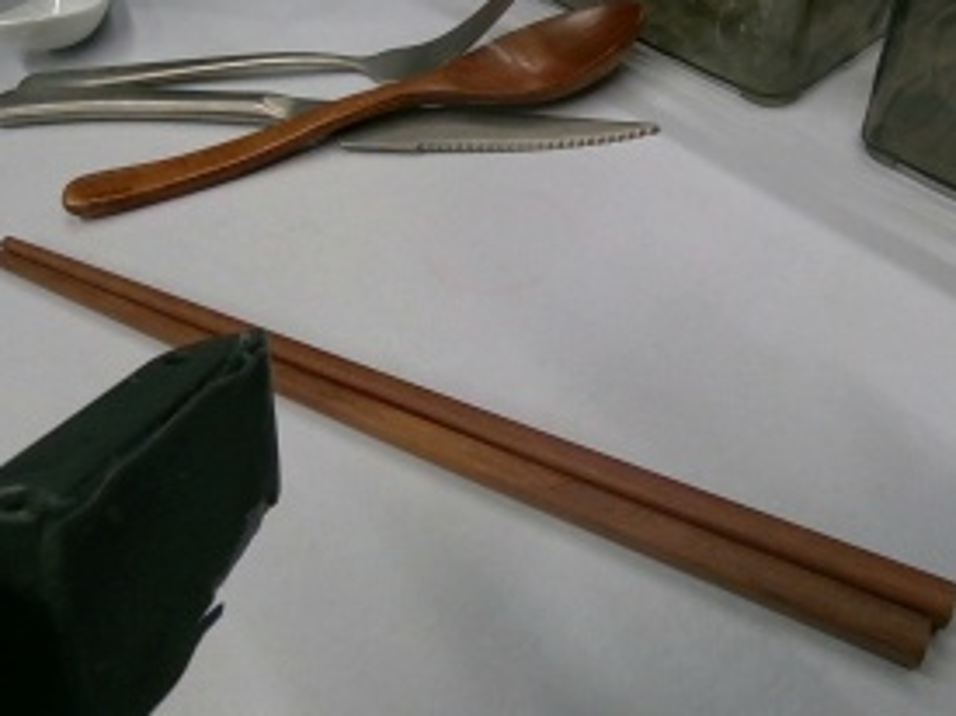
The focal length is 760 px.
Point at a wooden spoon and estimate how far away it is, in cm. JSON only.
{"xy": [551, 57], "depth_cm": 23.1}
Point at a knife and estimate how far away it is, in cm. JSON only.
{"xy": [439, 130], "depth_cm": 23.2}
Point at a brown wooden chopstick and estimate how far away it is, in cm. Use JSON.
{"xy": [822, 603], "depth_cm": 12.6}
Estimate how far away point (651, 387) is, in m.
0.164
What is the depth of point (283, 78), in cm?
26.4
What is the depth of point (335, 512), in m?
0.151
